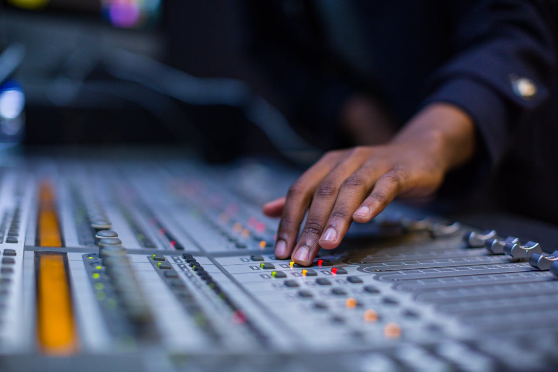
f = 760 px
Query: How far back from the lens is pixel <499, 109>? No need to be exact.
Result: 621 mm
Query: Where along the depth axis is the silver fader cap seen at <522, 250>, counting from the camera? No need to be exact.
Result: 481 mm
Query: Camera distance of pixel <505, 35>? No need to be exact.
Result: 648 mm
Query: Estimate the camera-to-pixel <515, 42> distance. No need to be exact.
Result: 634 mm
